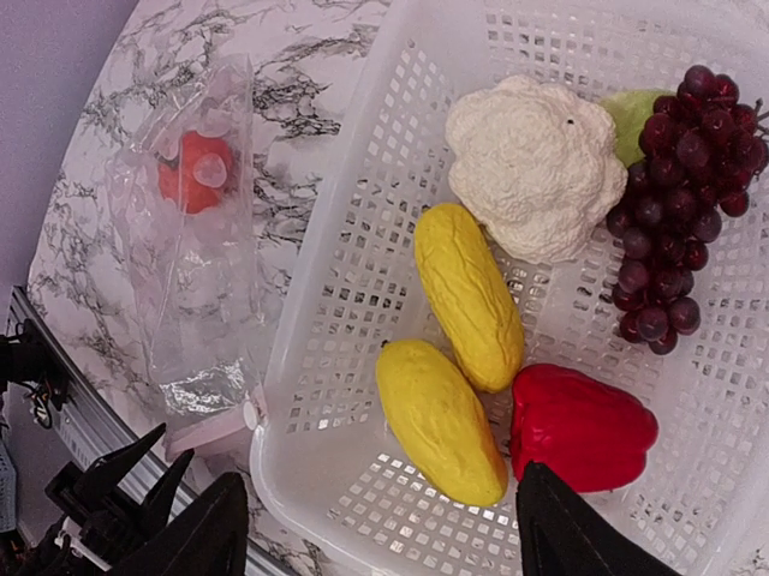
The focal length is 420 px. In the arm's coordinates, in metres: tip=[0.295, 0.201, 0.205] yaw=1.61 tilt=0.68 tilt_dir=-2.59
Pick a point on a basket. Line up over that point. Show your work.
Basket: pixel (334, 477)
Going straight down, the gripper lands at: (470, 404)
Gap right in the image ≈ -0.081 m
Gap up in the image ≈ -0.049 m
Image right, in the arm's axes = (cos(yaw), sin(yaw)) = (cos(1.61), sin(1.61)) = (-0.039, 0.999)
Image up, in the arm's axes = (-sin(yaw), cos(yaw)) = (-0.999, -0.039)
Move = gap right · image right + gap up · image up = -0.081 · (-0.039, 0.999) + (-0.049) · (-0.999, -0.039) = (0.052, -0.079) m
New position = tip + move = (0.295, 0.201) + (0.052, -0.079) = (0.347, 0.122) m
Distance to move = √(0.052² + (-0.079)²) = 0.095 m
Lined up before the move (within 0.02 m)? 0.095 ≥ 0.02, so no
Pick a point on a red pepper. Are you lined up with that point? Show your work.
Red pepper: pixel (580, 426)
Going straight down, the gripper lands at: (470, 404)
Gap right in the image ≈ 0.063 m
Gap up in the image ≈ -0.010 m
Image right, in the arm's axes = (cos(yaw), sin(yaw)) = (cos(1.61), sin(1.61)) = (-0.039, 0.999)
Image up, in the arm's axes = (-sin(yaw), cos(yaw)) = (-0.999, -0.039)
Move = gap right · image right + gap up · image up = 0.063 · (-0.039, 0.999) + (-0.010) · (-0.999, -0.039) = (0.008, 0.063) m
New position = tip + move = (0.295, 0.201) + (0.008, 0.063) = (0.303, 0.264) m
Distance to move = √(0.008² + 0.063²) = 0.064 m
Lined up (within 0.02 m)? 0.064 ≥ 0.02, so no
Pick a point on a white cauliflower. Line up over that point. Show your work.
White cauliflower: pixel (537, 173)
Going straight down, the gripper lands at: (470, 404)
Gap right in the image ≈ 0.046 m
Gap up in the image ≈ 0.123 m
Image right, in the arm's axes = (cos(yaw), sin(yaw)) = (cos(1.61), sin(1.61)) = (-0.039, 0.999)
Image up, in the arm's axes = (-sin(yaw), cos(yaw)) = (-0.999, -0.039)
Move = gap right · image right + gap up · image up = 0.046 · (-0.039, 0.999) + 0.123 · (-0.999, -0.039) = (-0.125, 0.041) m
New position = tip + move = (0.295, 0.201) + (-0.125, 0.041) = (0.170, 0.242) m
Distance to move = √((-0.125)² + 0.041²) = 0.132 m
Lined up before the move (within 0.02 m)? 0.132 ≥ 0.02, so no
